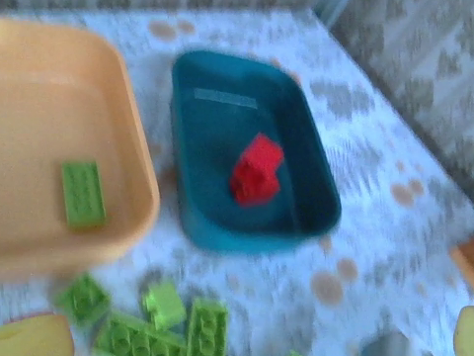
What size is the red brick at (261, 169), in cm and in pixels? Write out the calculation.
Actual span: about 7.4 cm
Endpoints: (237, 202), (279, 147)
Span in pixels = sqrt((279 - 237)^2 + (202 - 147)^2) = 69 px
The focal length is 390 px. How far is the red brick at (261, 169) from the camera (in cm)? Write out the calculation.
Distance from the camera = focal length * actual span / span in pixels = 390 * 7.4 / 69 = 41.8 cm
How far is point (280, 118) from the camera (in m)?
0.50
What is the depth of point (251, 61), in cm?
47.0
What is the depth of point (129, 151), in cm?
36.2
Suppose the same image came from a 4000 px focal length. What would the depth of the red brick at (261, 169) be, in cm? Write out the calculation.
Distance from the camera = focal length * actual span / span in pixels = 4000 * 7.4 / 69 = 429.0 cm
